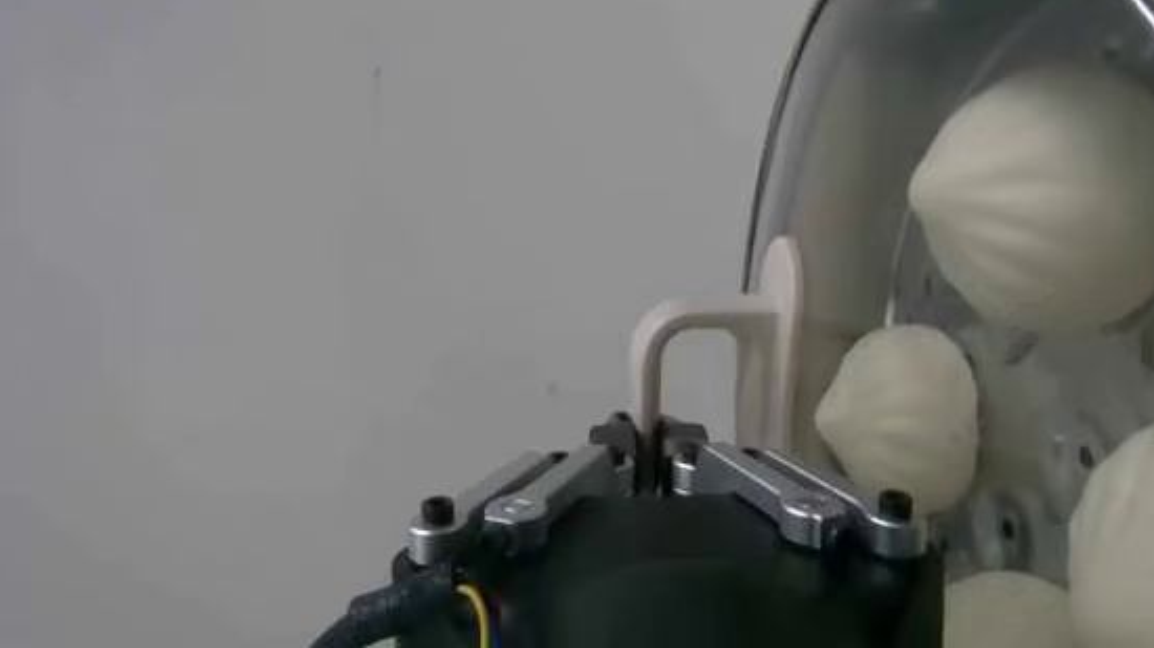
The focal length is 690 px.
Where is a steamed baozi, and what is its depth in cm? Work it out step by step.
Location: (1054, 173)
Edge pixels: (995, 84), (1122, 318)
Apparent size = sqrt((1122 - 995)**2 + (318 - 84)**2) = 266 px
Real size ~ 7.2 cm
Distance = focal length * real size / apparent size = 690 * 7.2 / 266 = 18.7 cm
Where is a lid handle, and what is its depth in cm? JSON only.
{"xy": [720, 313], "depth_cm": 23.8}
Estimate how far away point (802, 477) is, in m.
0.184
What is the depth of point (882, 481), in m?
0.276
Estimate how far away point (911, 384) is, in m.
0.267
